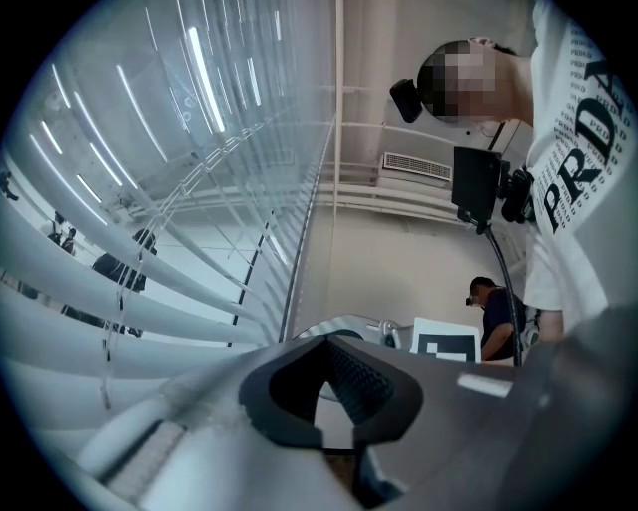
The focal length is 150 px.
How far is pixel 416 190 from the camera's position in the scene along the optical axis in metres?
1.50

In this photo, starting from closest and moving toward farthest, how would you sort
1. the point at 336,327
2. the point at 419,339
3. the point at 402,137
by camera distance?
the point at 419,339 < the point at 336,327 < the point at 402,137

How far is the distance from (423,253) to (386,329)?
1.89 meters

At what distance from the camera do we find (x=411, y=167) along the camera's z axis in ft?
4.58

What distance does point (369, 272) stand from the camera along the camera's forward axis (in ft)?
4.99

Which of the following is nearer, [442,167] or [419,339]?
[419,339]

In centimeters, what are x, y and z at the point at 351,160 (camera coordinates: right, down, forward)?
(39.6, -114.8, 162.2)

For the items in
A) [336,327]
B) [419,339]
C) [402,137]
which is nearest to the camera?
[419,339]

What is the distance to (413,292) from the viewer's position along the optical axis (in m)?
1.40

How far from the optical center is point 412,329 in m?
0.13

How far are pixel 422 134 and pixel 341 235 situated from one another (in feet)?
5.10

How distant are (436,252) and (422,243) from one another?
0.22 m

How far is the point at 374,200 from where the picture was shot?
1575 millimetres

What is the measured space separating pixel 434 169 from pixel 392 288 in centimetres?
147.5

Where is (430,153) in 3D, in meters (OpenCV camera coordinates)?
(1.379, -1.262, 1.392)

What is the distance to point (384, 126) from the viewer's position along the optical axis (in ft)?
4.17

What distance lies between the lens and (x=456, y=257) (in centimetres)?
158.1

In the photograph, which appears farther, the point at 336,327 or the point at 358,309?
the point at 358,309

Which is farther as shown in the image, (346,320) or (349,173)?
(349,173)

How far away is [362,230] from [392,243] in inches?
15.43

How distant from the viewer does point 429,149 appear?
1.36 metres

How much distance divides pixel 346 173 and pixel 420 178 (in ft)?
2.88

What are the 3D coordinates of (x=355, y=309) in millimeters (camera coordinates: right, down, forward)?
(347, 509, 1350)
